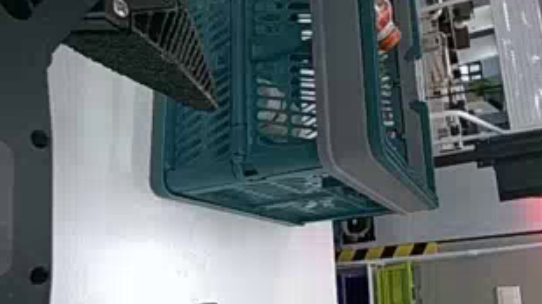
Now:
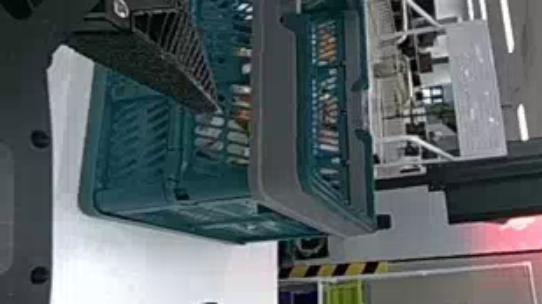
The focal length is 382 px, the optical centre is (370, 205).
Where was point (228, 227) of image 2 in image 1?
[288, 207]
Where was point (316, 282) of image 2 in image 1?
[365, 265]
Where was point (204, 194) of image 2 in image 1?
[273, 167]
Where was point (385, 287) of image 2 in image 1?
[434, 268]
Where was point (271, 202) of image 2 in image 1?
[339, 174]
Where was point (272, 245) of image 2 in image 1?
[328, 225]
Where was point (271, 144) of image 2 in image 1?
[338, 112]
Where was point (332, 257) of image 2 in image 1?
[378, 240]
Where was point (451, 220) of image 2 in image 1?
[503, 197]
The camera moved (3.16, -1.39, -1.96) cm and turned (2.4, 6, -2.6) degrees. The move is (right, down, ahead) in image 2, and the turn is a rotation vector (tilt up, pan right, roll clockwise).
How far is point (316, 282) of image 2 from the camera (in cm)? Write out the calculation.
In image 1: (365, 265)
Lens distortion: small
With the camera's turn undone = (365, 265) rotated by (-2.4, -6, 2.6) degrees = (321, 281)
Shift in x = 321 - 316 = 5 px, too small to triangulate
Depth ≈ 207.7 cm
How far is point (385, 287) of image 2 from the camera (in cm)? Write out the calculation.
In image 1: (434, 268)
Lens distortion: small
With the camera's turn undone = (434, 268) rotated by (-2.4, -6, 2.6) degrees = (391, 286)
Shift in x = 391 - 385 = 6 px, too small to triangulate
Depth ≈ 232.6 cm
